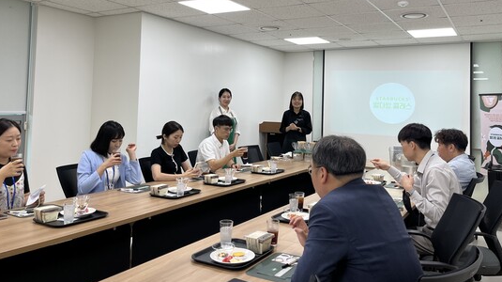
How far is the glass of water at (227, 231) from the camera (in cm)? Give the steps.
Edges: (226, 219), (226, 247)
Actual span: about 14.0 cm
Apparent span = 247 - 219 = 28 px
Focal length: about 420 px
Depth = focal length * actual span / apparent span = 420 * 14.0 / 28 = 210.0 cm
